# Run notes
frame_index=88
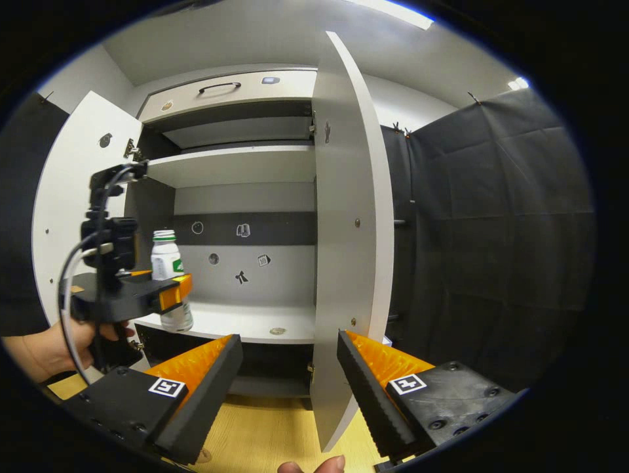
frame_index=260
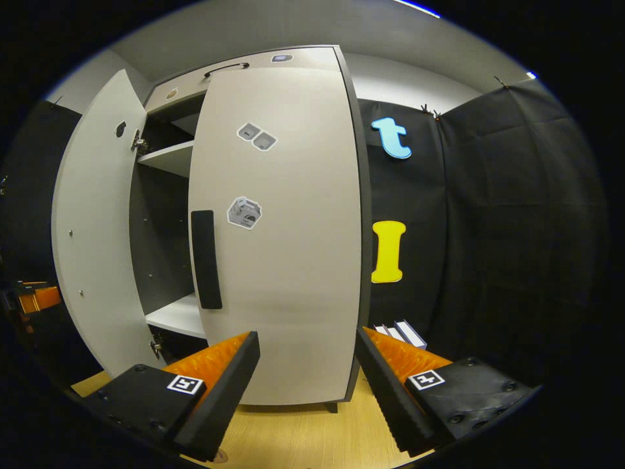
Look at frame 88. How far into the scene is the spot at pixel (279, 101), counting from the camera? Roughly 39cm
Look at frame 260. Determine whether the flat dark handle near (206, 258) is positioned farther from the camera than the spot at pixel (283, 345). No
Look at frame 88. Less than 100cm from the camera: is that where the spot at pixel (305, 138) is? Yes
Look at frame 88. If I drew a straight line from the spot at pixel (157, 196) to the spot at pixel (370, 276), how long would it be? Roughly 66cm
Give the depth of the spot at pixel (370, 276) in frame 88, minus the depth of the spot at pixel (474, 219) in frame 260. -60cm
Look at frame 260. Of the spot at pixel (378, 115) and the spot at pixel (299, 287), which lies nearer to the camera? The spot at pixel (299, 287)
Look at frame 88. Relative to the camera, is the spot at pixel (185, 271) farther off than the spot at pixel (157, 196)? Yes
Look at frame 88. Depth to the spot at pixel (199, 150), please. Roughly 62cm
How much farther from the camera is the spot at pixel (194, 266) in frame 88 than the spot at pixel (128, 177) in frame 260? 33cm
